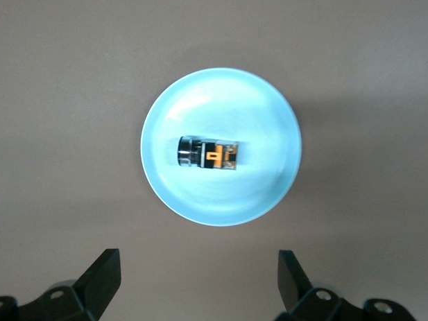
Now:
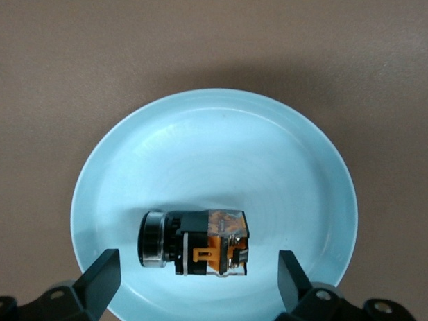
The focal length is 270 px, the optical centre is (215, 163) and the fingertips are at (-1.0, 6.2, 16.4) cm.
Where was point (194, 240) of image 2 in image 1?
[207, 147]
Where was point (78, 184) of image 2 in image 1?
[146, 120]
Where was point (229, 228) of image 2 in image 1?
[227, 143]
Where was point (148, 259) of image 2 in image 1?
[182, 160]
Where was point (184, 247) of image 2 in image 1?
[202, 150]
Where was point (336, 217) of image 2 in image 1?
[290, 146]
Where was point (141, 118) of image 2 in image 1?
[182, 83]
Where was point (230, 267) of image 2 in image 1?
[227, 165]
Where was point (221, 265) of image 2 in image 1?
[222, 163]
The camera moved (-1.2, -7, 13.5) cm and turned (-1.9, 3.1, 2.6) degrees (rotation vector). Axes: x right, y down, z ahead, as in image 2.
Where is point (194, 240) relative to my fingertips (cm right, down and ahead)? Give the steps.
Same point in image 1: (207, 147)
Lens distortion: small
Without the rotation = (207, 147) rotated by (1.9, -3.1, -2.6) degrees = (191, 139)
Parallax in y = 139 − 240 = -101 px
Pixels from centre = 139 − 163 = -24 px
Depth = (focal length × move down − pixels from centre × move ahead) / parallax = (270 × (-7) − (-24) × 13.5) / (-101) = (-1890 − (-324)) / (-101) = -1566 / (-101) = 15.5 cm
Right of the camera = (x − centre x) × depth / focal length = (194 − 215) × 15.5 / 270 = -1.2 cm
Down from the camera = (y − centre y) × depth / focal length = (240 − 163) × 15.5 / 270 = 4.4 cm
Offset = (right, down, depth) − fingertips = (-1.2, 4.4, 15.5) − (-1.0, 6.2, 16.4) = (-0.2, -1.8, -0.9) cm
Would the fingertips close on that exact spot? no
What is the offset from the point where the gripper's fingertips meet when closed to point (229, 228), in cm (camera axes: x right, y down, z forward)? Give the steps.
Same point in image 1: (227, 143)
Lens distortion: small
Without the rotation = (227, 143) rotated by (1.9, -3.1, -2.6) degrees = (211, 134)
Parallax in y = 134 − 228 = -94 px
Pixels from centre = 134 − 163 = -29 px
Depth = (focal length × move down − pixels from centre × move ahead) / parallax = (270 × (-7) − (-29) × 13.5) / (-94) = (-1890 − (-391.5)) / (-94) = -1498.5 / (-94) = 15.9 cm
Right of the camera = (x − centre x) × depth / focal length = (229 − 215) × 15.9 / 270 = 0.8 cm
Down from the camera = (y − centre y) × depth / focal length = (228 − 163) × 15.9 / 270 = 3.8 cm
Offset = (right, down, depth) − fingertips = (0.8, 3.8, 15.9) − (-1.0, 6.2, 16.4) = (1.8, -2.4, -0.5) cm
Would the fingertips close on that exact spot? no
